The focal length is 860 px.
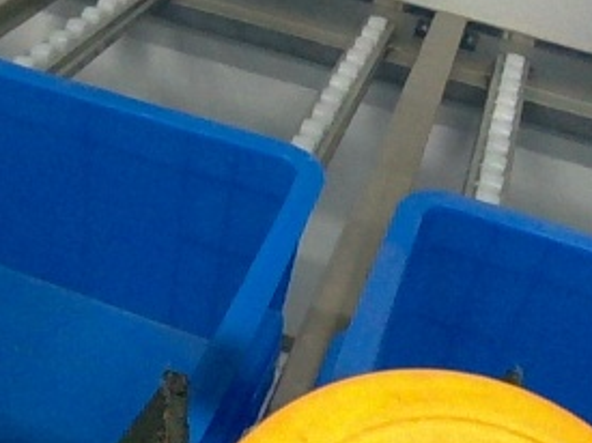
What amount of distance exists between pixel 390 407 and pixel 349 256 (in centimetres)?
55.3

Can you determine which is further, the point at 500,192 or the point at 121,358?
the point at 500,192

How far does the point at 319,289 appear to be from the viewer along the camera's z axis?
22.75 inches

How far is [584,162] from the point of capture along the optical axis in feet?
3.58

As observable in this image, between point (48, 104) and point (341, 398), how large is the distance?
0.45 m

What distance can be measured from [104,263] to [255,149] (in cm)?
14.5

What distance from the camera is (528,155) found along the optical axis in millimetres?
1096

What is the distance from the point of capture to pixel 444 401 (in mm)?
69

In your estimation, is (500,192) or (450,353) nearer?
(450,353)

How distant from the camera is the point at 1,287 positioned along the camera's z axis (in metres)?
0.57

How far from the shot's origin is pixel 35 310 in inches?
21.96

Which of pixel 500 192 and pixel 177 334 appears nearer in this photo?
pixel 177 334

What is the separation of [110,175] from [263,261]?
0.502ft

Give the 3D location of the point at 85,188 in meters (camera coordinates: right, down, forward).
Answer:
(-0.129, -0.020, 0.519)

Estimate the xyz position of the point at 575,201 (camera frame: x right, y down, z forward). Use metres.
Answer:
(0.354, -0.025, 1.115)

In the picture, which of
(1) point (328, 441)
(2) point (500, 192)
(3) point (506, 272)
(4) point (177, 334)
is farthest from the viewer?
(2) point (500, 192)

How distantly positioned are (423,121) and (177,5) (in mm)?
424

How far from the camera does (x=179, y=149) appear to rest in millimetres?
483

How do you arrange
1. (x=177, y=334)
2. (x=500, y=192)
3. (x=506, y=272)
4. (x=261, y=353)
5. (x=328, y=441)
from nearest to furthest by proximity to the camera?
(x=328, y=441) < (x=261, y=353) < (x=506, y=272) < (x=177, y=334) < (x=500, y=192)

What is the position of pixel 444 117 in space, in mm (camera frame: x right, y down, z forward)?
(179, -126, 1057)

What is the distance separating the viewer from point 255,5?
3.655 ft

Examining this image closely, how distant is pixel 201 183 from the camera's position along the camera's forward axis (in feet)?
1.61

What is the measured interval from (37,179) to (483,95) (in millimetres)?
643
